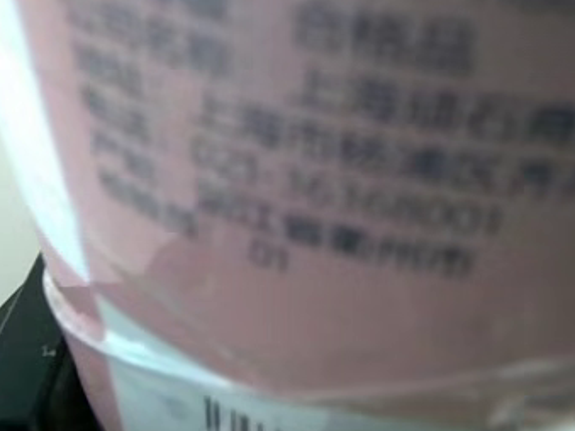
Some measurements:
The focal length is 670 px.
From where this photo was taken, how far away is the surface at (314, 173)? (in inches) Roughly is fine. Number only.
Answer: 2
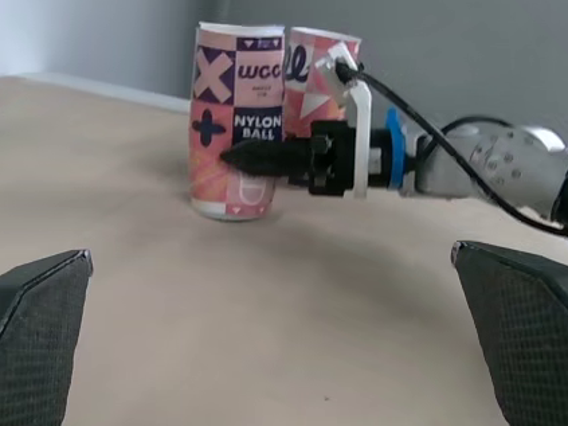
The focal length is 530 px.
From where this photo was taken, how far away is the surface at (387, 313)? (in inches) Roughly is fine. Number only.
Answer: 13
